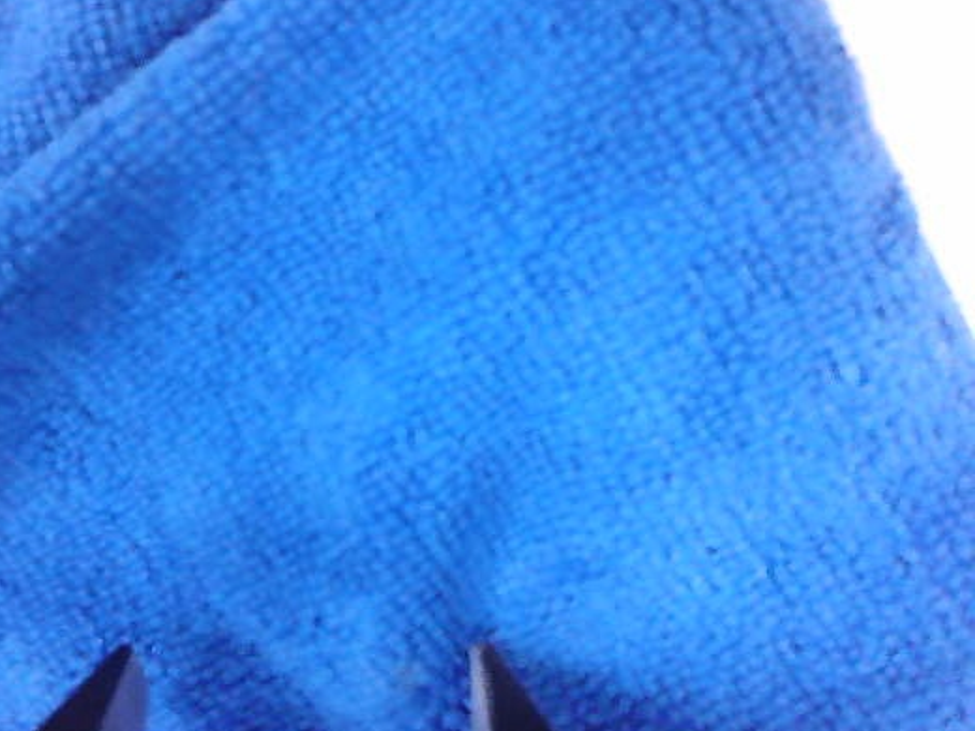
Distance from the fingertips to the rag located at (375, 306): 4 cm.
